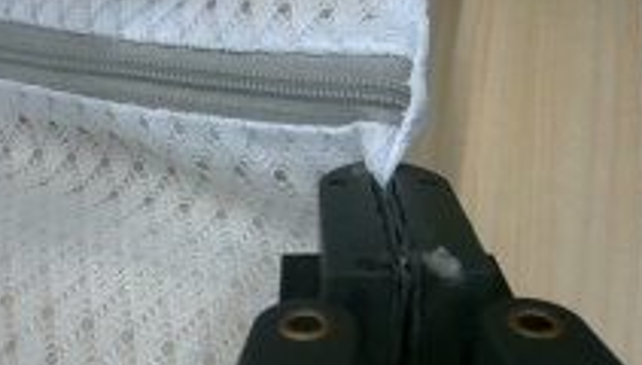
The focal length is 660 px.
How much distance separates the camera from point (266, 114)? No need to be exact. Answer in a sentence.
The z-distance from the camera to point (266, 114) is 12 cm.
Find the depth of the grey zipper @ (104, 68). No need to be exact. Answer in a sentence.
In this image, the depth of the grey zipper @ (104, 68) is roughly 13 cm.
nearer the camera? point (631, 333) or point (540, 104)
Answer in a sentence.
Between point (631, 333) and point (540, 104), the one that comes first in depth is point (631, 333).
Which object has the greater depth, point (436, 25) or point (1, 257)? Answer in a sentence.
Of point (436, 25) and point (1, 257), the one farther from the camera is point (436, 25).
